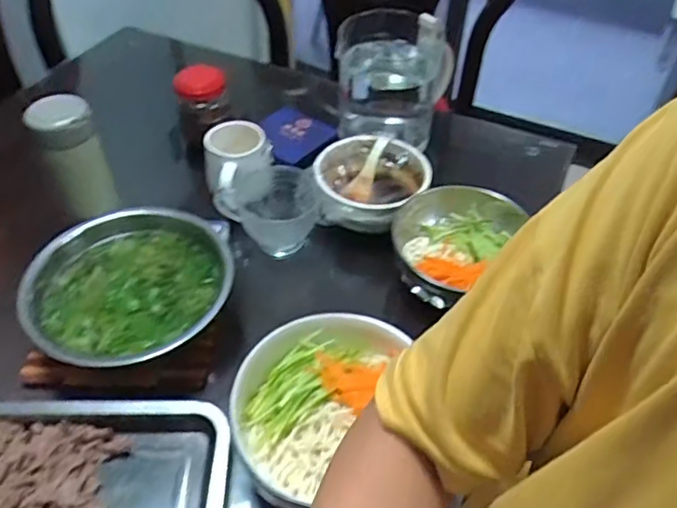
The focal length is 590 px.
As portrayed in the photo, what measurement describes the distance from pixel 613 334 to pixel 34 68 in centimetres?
136.4

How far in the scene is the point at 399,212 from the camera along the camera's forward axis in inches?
30.09

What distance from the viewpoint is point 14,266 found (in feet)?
4.07

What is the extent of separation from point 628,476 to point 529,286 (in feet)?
0.29

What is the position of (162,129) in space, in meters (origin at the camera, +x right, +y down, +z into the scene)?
(-0.469, -0.333, 1.588)

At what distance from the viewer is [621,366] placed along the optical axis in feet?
0.80

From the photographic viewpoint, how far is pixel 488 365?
0.976 feet

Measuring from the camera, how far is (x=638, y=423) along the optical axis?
0.23 metres

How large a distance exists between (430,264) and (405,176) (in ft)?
0.66

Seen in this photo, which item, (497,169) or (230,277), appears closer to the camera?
(230,277)

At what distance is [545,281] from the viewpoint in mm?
268

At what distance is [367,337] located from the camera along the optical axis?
59.5 centimetres

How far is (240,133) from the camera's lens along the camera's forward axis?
2.758 ft

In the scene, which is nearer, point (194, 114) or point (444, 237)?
point (444, 237)

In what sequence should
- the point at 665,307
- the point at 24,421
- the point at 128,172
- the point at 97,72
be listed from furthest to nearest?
the point at 128,172
the point at 97,72
the point at 24,421
the point at 665,307

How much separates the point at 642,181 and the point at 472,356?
11.7 cm

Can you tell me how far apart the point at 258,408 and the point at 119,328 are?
192 mm

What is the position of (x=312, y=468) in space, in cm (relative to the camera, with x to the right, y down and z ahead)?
(-2.3, 19.2, 53.1)

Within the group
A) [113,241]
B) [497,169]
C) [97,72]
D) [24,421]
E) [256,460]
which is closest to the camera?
[256,460]

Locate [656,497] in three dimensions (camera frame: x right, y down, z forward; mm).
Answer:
(123, 94, 227)

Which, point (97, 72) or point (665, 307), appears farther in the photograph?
point (97, 72)

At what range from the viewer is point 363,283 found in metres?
0.89

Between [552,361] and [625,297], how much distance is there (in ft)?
0.15
